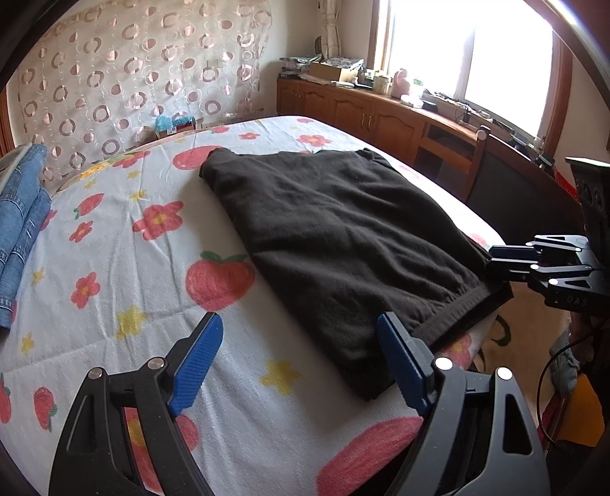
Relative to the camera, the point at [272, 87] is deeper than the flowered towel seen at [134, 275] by 1.619 m.
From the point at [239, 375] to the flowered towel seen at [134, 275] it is 0.113 m.
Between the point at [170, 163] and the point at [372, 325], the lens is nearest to the point at [372, 325].
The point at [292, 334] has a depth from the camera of 0.133 m.
